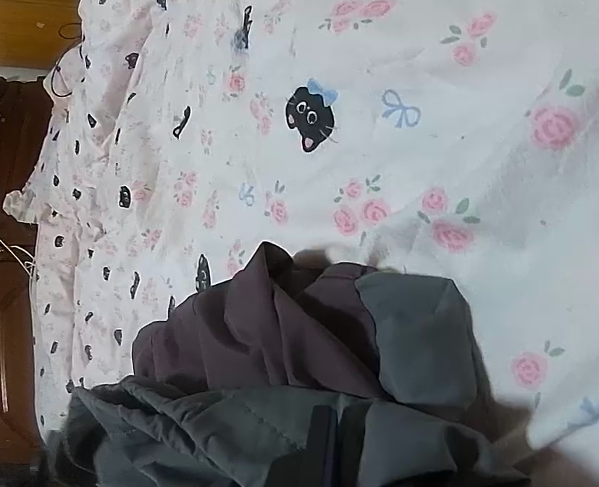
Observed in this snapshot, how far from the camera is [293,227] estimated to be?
199 millimetres

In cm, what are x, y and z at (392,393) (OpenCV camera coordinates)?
(2.5, 4.1, 11.7)

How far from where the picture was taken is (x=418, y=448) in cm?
8.8

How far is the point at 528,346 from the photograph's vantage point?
0.326 feet

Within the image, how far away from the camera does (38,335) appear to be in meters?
1.07

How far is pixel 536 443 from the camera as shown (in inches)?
3.58

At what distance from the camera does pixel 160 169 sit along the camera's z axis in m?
0.41

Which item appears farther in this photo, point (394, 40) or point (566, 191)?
point (394, 40)

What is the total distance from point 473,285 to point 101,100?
0.78 m

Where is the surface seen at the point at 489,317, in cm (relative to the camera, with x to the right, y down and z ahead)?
(5.1, 1.9, 11.1)

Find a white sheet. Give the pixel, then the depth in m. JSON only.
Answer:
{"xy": [510, 69], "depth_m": 0.109}

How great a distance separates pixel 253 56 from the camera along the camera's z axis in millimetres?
251

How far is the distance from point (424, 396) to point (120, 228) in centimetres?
55.6

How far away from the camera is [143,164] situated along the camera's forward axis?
50.1 centimetres

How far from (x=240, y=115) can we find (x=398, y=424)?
0.21m

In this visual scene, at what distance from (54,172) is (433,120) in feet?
3.80

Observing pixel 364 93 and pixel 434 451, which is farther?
pixel 364 93

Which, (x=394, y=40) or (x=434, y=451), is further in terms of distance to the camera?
(x=394, y=40)
